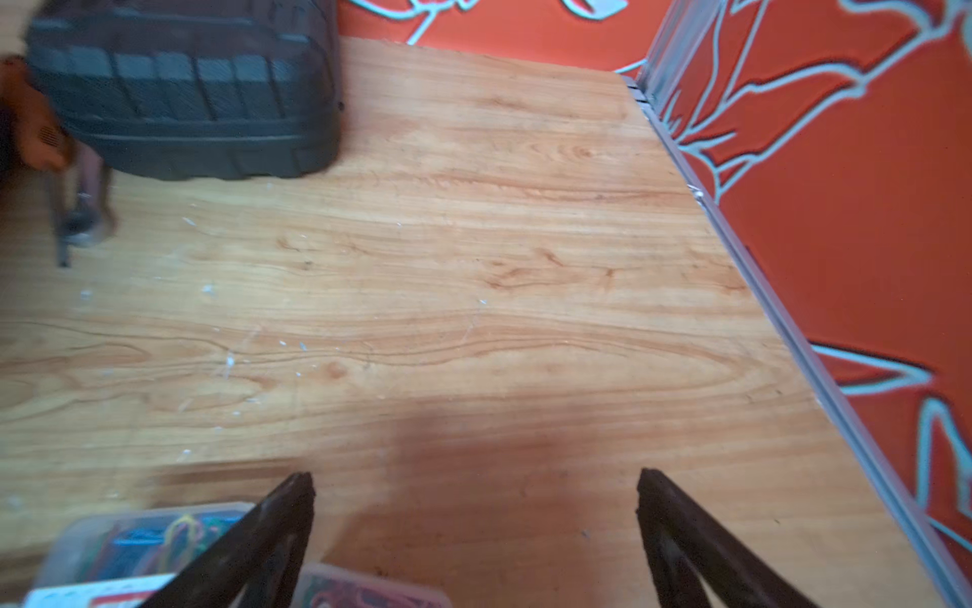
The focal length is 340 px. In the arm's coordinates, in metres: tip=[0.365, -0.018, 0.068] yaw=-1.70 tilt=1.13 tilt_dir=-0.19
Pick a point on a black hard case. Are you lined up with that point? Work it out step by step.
Black hard case: pixel (194, 87)
Going straight down, the gripper lands at: (460, 518)
Error right in the image ≈ -0.144 m
Error up in the image ≈ 0.158 m
Image right, in the arm's axes = (cos(yaw), sin(yaw)) = (cos(-1.70), sin(-1.70)) = (-0.129, -0.992)
Image up, in the arm's axes = (-sin(yaw), cos(yaw)) = (0.992, -0.129)
Move = error right × image right + error up × image up = -0.144 × (-0.129, -0.992) + 0.158 × (0.992, -0.129) = (0.175, 0.122) m
Target = tip + move = (0.365, -0.018) + (0.175, 0.122) = (0.540, 0.104) m
Distance to move = √(0.175² + 0.122²) = 0.213 m
Lined up (within 0.02 m)? 0.213 ≥ 0.02, so no
